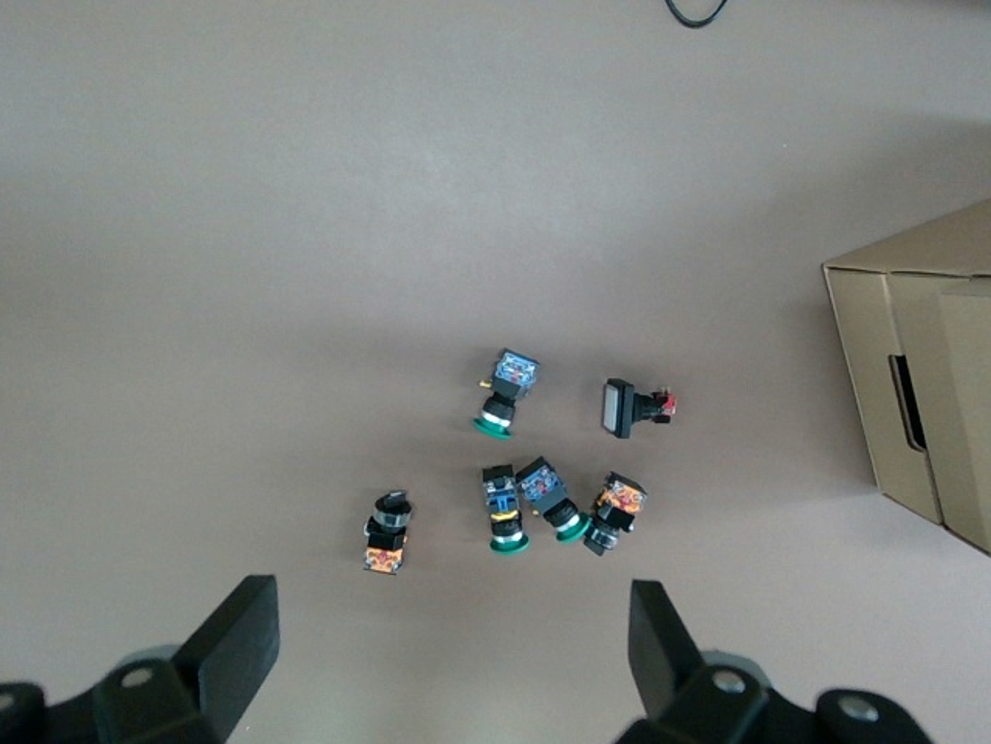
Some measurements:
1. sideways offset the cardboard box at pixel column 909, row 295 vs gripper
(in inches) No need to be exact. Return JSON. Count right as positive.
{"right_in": 13}
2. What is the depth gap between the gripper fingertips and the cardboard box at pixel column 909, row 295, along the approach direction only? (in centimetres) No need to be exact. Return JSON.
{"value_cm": 29}
